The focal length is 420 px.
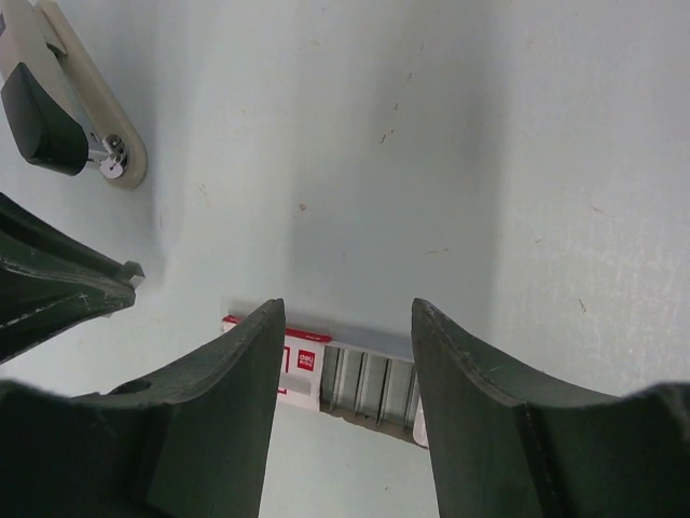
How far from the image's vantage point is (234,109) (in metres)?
0.238

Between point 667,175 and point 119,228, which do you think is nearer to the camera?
point 667,175

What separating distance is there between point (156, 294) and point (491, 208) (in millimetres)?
211

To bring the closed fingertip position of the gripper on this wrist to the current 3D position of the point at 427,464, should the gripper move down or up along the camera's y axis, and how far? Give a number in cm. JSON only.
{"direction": "down", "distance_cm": 8.3}

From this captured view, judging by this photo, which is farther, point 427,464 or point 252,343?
point 427,464

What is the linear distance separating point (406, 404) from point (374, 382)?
1.9 cm

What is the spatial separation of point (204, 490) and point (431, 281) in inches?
5.71

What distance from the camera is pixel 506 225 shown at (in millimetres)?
184

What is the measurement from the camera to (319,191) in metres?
0.220

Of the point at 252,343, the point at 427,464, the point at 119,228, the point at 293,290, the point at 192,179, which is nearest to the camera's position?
the point at 252,343

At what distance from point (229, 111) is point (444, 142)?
0.413 feet

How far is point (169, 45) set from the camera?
0.255 m

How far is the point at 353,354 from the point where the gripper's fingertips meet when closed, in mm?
72

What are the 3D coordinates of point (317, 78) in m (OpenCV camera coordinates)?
(-0.017, -0.094, 0.216)

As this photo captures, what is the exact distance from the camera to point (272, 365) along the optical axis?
4.93 inches

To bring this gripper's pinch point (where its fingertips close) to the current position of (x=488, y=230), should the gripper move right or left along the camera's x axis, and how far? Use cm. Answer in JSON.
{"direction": "right", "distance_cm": 6.3}

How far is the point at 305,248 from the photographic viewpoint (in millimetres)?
225

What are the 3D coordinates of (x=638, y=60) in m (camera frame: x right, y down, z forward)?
(0.111, -0.077, 0.160)

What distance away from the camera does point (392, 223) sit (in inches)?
8.07

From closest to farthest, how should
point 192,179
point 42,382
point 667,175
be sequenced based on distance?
point 667,175 < point 192,179 < point 42,382

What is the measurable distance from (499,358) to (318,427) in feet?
0.532

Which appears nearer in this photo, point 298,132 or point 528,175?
point 528,175

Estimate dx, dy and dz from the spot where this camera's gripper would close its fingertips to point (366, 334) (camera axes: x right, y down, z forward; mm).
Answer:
(9, 20, 65)

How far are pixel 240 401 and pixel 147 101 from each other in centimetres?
24.2

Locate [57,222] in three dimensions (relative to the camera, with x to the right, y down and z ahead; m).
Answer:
(-0.217, -0.029, 0.310)

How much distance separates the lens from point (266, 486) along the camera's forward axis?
0.812 feet

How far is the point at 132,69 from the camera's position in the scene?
26.9 centimetres
